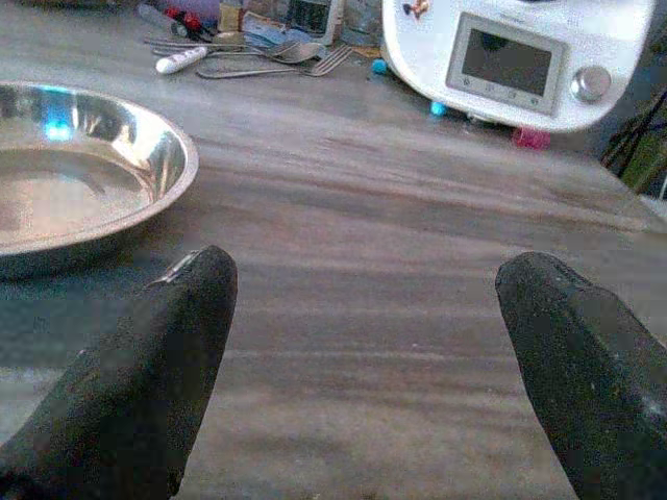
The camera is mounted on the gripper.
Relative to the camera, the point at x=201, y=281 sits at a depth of 0.081 meters.
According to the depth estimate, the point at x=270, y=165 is 0.277 meters from the camera.
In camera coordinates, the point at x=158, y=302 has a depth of 0.071 meters.
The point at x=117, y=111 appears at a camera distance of 0.221 meters.
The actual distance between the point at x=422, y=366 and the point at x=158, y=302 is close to 0.127 meters.
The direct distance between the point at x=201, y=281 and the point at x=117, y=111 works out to 0.183 meters.
